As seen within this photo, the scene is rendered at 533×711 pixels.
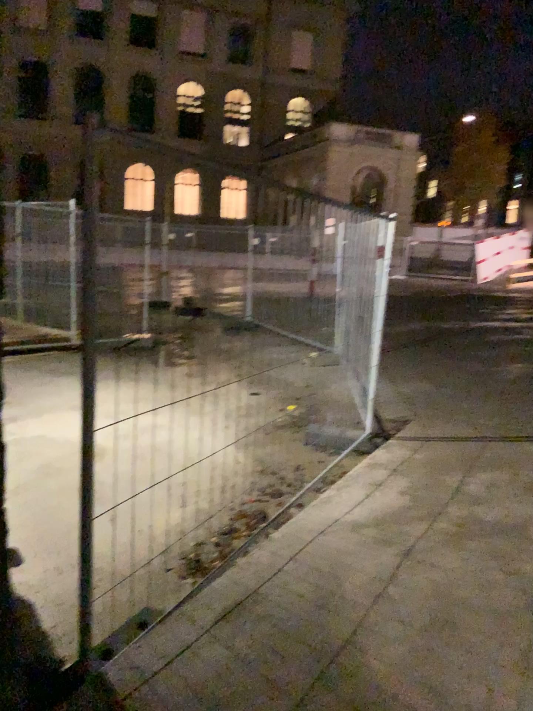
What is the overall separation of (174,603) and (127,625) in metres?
0.21

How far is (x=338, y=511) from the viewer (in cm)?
347

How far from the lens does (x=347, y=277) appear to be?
13.6 feet

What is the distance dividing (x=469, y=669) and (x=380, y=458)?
98.4 inches

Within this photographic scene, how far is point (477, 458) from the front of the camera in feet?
15.5

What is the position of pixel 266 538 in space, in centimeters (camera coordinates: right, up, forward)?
(1, -98, 305)

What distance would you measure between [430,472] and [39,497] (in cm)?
270

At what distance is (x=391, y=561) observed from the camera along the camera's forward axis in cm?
288

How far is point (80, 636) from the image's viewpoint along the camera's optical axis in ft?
6.51

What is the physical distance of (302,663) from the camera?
2.05 meters

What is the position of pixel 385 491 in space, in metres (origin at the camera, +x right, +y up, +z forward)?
(0.79, -0.94, 3.86)

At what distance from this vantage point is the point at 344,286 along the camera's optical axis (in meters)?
4.13

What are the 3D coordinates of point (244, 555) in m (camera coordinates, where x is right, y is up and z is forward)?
(-0.10, -1.00, 2.86)

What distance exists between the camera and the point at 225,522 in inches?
132

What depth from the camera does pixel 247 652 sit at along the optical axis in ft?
6.80

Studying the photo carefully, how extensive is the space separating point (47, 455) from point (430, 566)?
2837mm

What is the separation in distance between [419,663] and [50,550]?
1970 millimetres
